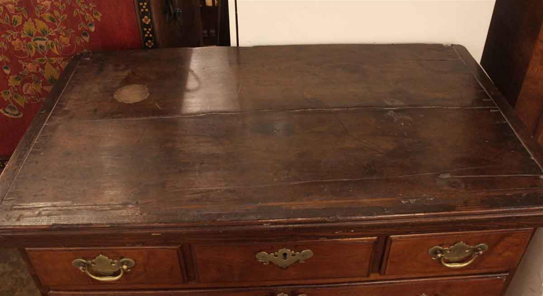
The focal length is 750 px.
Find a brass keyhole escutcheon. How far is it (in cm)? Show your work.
Location: (284, 257)
Opposite edges: (256, 258), (312, 255)
Apparent span = sqrt((312 - 256)^2 + (258 - 255)^2) = 56 px
Actual span ≈ 9.5 cm
Depth = focal length * actual span / apparent span = 750 * 9.5 / 56 = 127.2 cm
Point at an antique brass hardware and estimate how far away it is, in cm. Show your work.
Location: (104, 267)
Opposite edges: (71, 264), (133, 266)
Apparent span = sqrt((133 - 71)^2 + (266 - 264)^2) = 62 px
Actual span ≈ 10.4 cm
Depth = focal length * actual span / apparent span = 750 * 10.4 / 62 = 125.8 cm
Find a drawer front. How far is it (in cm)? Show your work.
Location: (285, 260)
Opposite edges: (196, 265), (372, 257)
Apparent span = sqrt((372 - 196)^2 + (265 - 257)^2) = 176 px
Actual span ≈ 30.3 cm
Depth = focal length * actual span / apparent span = 750 * 30.3 / 176 = 129.1 cm
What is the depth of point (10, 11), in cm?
158.3
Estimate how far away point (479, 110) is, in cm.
140.3
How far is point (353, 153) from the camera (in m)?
1.303
